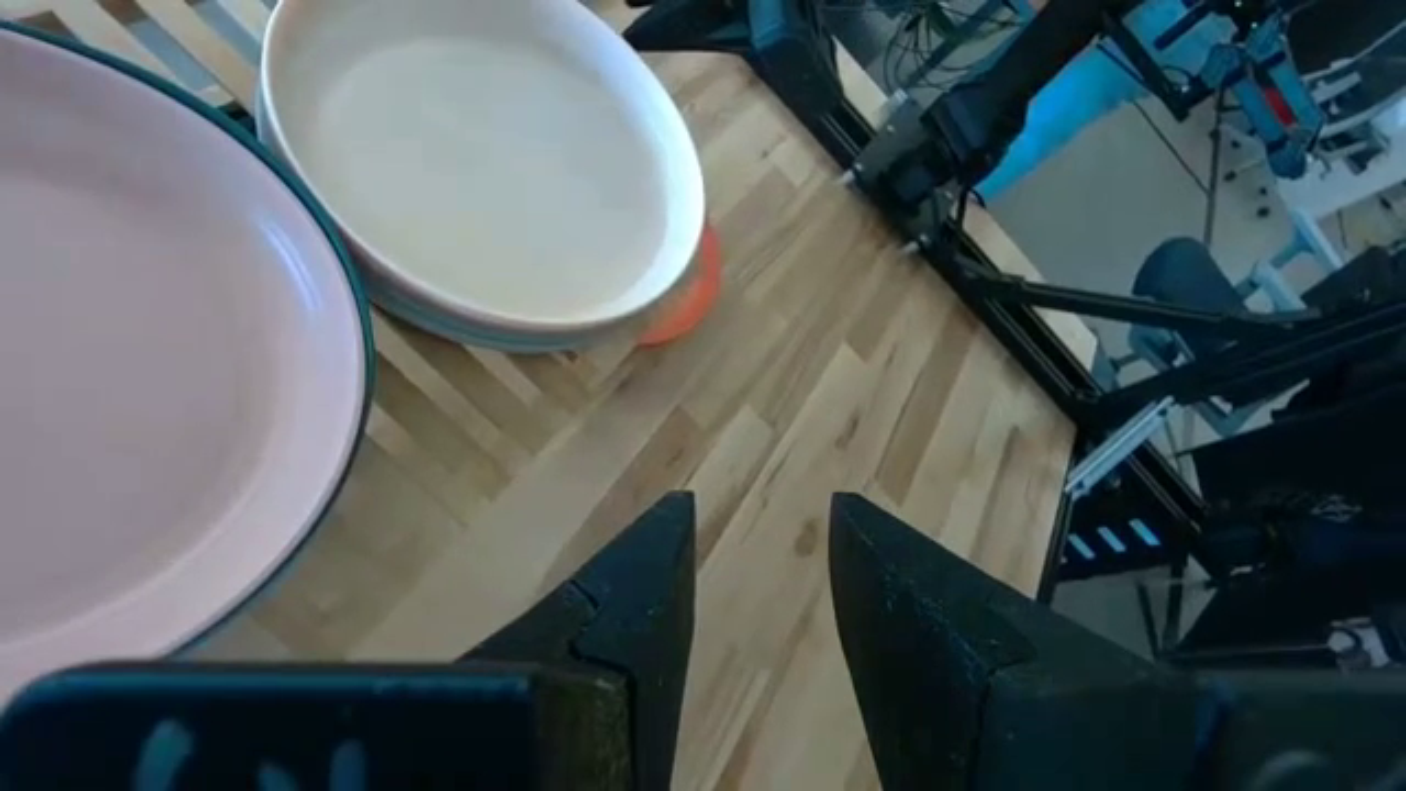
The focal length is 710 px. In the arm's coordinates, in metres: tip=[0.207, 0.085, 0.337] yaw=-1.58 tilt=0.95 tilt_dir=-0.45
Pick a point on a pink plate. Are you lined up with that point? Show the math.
Pink plate: pixel (152, 350)
Going straight down, the gripper lands at: (395, 697)
Offset right in the picture ≈ -0.118 m
Offset up in the picture ≈ 0.082 m
Picture right, in the arm's axes = (cos(yaw), sin(yaw)) = (cos(-1.58), sin(-1.58)) = (-0.009, -1.000)
Picture up, in the arm's axes = (-sin(yaw), cos(yaw)) = (1.000, -0.009)
Move = offset right * picture right + offset up * picture up = -0.118 * (-0.009, -1.000) + 0.082 * (1.000, -0.009) = (0.083, 0.117) m
Goal = tip + move = (0.207, 0.085) + (0.083, 0.117) = (0.290, 0.202) m
Length of the move = sqrt(0.083^2 + 0.117^2) = 0.143 m
Lined up (within 0.02 m)? 0.143 >= 0.02, so no
